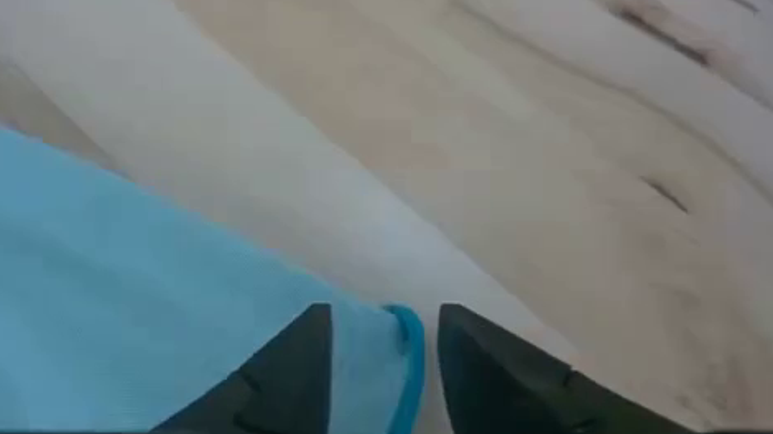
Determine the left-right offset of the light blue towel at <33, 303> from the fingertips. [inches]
Left 3.3in
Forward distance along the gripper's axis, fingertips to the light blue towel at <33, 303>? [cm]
2.1cm
